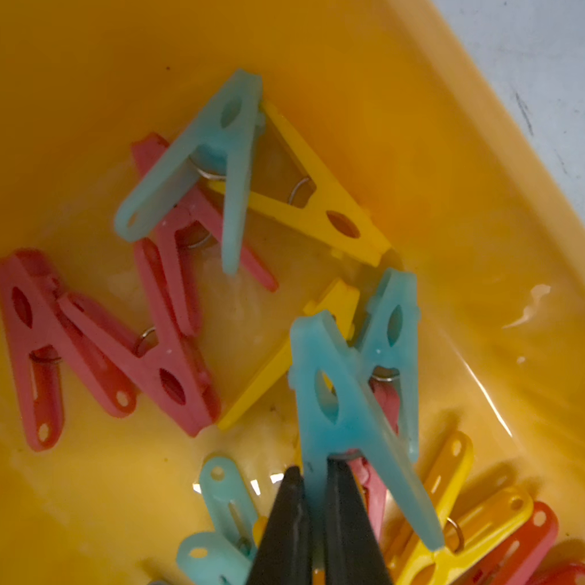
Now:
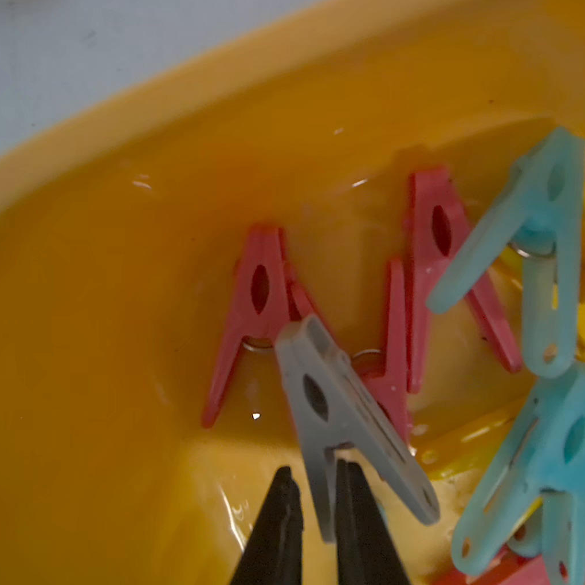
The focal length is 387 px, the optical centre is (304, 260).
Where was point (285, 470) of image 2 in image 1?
on the gripper
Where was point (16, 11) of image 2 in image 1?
out of view
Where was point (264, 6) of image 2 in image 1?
out of view
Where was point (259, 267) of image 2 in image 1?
moved
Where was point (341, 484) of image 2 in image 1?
on the gripper
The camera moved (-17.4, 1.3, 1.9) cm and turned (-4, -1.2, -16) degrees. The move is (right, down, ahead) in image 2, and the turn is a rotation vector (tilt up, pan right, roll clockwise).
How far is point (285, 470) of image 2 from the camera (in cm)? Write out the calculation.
Same point in image 1: it moves with the camera, so can't triangulate
Depth by eye ≈ 8.9 cm
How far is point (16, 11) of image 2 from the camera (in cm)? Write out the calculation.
Same point in image 1: out of view, so can't triangulate
Depth by eye ≈ 10.1 cm
